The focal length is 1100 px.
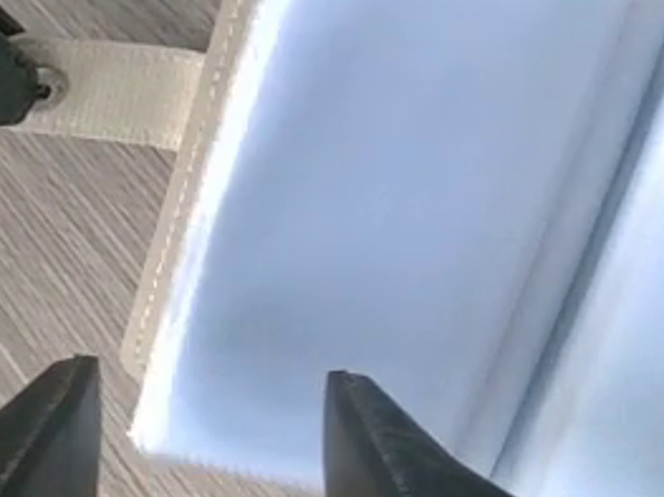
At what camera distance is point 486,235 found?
0.176 m

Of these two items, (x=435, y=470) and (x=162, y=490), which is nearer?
(x=435, y=470)

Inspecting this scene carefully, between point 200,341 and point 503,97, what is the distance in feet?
0.201

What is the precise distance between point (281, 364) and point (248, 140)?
3.7cm

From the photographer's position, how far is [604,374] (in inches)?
6.91

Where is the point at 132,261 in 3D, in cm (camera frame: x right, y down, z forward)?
(-4.6, 0.3, 24.7)

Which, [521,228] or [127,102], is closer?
[521,228]

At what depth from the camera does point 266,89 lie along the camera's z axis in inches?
6.58

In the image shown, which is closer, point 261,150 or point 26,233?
point 261,150

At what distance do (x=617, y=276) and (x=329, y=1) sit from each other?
0.061 metres

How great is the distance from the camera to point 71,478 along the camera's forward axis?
0.395 ft

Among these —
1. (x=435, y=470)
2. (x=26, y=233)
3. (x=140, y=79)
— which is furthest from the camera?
(x=26, y=233)

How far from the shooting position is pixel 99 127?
219mm

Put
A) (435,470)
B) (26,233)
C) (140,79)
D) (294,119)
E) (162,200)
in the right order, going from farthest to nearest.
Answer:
1. (26,233)
2. (162,200)
3. (140,79)
4. (294,119)
5. (435,470)

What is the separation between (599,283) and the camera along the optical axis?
176 millimetres

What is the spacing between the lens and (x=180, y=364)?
0.586 feet

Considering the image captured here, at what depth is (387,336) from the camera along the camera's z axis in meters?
0.179

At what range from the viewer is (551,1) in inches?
6.52

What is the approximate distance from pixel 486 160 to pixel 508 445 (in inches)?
1.92

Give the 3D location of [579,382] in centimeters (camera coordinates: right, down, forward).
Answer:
(3.9, 2.1, 17.8)

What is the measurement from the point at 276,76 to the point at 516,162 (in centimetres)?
4.0

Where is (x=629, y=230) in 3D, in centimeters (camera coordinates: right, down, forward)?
(4.5, -0.3, 17.2)
